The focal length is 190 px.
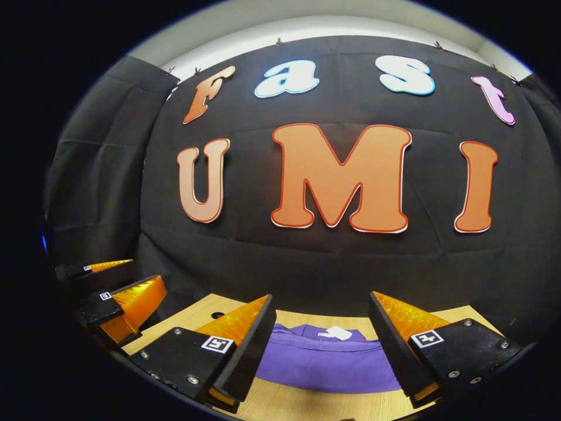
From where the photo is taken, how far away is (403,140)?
1.169 ft

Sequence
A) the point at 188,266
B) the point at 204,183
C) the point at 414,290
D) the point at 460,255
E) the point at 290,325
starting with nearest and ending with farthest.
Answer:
1. the point at 460,255
2. the point at 414,290
3. the point at 290,325
4. the point at 204,183
5. the point at 188,266

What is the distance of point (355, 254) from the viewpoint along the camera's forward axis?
18.03 inches

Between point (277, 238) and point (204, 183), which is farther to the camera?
point (204, 183)

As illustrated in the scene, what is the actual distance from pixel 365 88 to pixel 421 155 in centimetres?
27.4

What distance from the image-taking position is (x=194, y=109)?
0.644 m

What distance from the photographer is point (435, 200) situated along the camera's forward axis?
13.91 inches

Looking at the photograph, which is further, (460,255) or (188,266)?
(188,266)

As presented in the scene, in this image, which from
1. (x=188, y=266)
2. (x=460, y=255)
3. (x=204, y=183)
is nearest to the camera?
(x=460, y=255)

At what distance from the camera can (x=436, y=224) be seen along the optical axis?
36.0 cm

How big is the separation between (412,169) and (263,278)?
0.578 metres

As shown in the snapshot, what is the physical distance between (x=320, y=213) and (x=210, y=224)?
0.384m

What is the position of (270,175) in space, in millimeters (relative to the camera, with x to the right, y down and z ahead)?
(-30, -106, 499)

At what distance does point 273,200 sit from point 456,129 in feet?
1.888

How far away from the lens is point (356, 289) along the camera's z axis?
1.582 ft

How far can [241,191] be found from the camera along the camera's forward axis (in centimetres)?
54.5

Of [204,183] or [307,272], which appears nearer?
[307,272]

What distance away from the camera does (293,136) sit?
0.456 metres

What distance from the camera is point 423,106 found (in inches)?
12.65

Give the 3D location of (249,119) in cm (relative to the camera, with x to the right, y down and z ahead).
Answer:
(-11.2, -32.4, 52.6)

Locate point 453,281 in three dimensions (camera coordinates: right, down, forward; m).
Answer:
(0.535, 0.261, 0.360)

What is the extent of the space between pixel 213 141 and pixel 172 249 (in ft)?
1.756

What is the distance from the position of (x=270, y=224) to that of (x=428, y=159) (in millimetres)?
475
